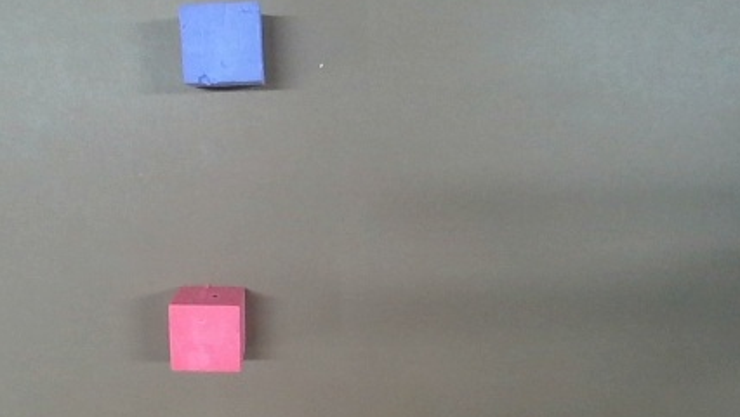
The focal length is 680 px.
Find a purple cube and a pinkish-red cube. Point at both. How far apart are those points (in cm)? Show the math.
Purple cube: pixel (219, 32), depth: about 51.3 cm
Pinkish-red cube: pixel (204, 311), depth: about 56.1 cm
Difference across the image: about 21.7 cm
Depth difference = 56.1 - 51.3 = 4.8 cm
Straight-line distance = sqrt(difference across the image^2 + depth difference^2) = sqrt(21.7^2 + 4.8^2) = 22.2 cm
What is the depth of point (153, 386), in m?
0.638
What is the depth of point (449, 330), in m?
0.623
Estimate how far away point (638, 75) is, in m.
0.574
